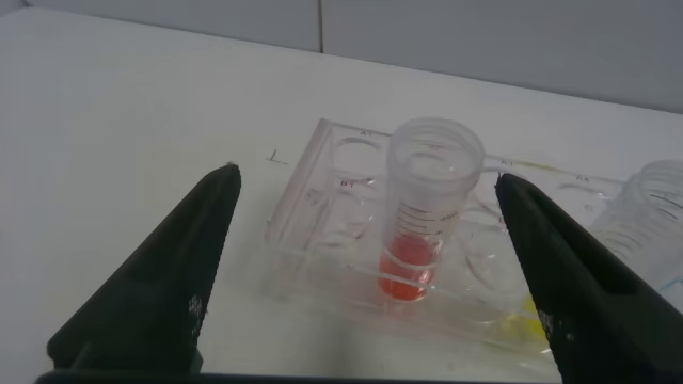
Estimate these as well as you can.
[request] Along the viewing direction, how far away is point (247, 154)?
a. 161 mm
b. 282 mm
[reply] b. 282 mm
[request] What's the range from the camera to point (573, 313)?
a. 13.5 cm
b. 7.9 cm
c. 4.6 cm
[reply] b. 7.9 cm
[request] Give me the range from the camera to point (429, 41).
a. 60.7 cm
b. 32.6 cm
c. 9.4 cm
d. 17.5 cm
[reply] b. 32.6 cm
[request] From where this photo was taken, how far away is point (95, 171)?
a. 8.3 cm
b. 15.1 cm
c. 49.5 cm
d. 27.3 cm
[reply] d. 27.3 cm
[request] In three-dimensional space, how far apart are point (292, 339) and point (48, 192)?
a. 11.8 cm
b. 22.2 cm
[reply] b. 22.2 cm
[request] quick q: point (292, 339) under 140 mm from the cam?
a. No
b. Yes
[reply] a. No
